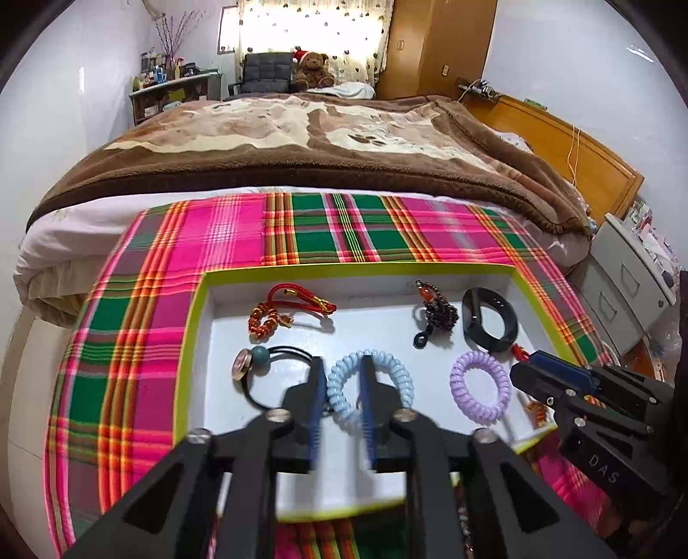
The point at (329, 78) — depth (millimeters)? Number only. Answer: 1717
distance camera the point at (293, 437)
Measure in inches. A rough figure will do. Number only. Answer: 3
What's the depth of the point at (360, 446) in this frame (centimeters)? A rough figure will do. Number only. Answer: 13
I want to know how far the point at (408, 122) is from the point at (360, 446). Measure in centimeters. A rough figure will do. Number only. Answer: 141
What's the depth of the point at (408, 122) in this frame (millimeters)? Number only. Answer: 1100
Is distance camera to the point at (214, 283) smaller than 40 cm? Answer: Yes.
